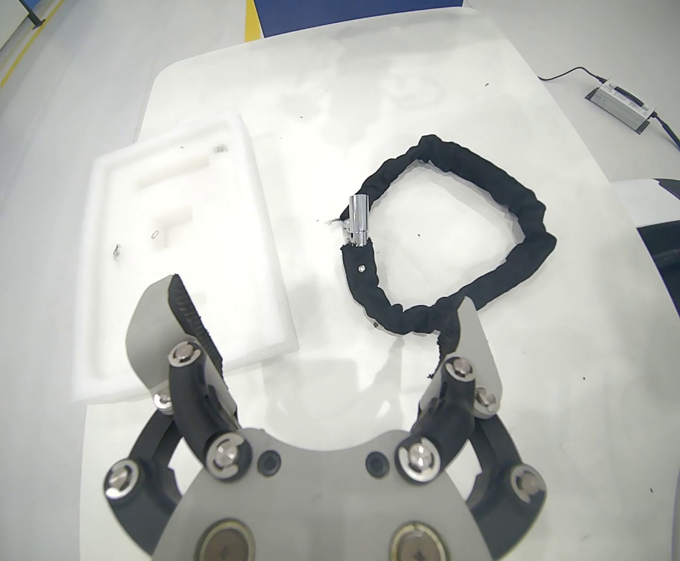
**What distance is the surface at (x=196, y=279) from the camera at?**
9.7 inches.

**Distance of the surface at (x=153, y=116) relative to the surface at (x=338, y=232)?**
15.2 inches.

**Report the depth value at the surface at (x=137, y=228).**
10.9 inches.

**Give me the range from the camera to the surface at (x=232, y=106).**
14.8 inches.

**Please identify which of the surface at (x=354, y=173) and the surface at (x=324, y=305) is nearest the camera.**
The surface at (x=324, y=305).

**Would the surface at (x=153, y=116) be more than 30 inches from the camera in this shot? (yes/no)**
No.

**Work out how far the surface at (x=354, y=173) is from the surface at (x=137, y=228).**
10.1 inches.

